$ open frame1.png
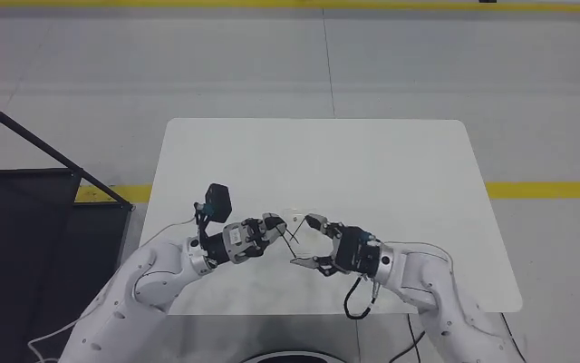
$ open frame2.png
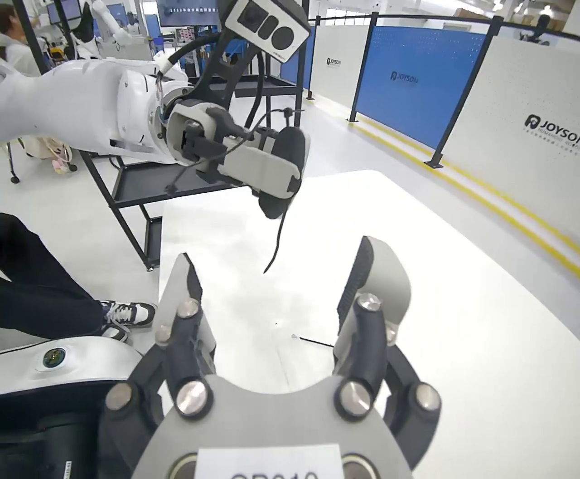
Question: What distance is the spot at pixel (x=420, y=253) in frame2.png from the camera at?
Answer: approx. 409 mm

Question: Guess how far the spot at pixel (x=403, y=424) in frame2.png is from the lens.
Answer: approx. 61 mm

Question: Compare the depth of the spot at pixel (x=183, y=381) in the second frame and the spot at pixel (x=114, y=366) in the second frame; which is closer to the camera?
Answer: the spot at pixel (x=183, y=381) in the second frame

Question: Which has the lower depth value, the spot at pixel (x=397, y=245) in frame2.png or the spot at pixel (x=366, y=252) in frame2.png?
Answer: the spot at pixel (x=366, y=252) in frame2.png

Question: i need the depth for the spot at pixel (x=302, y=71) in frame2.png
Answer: approx. 667 mm

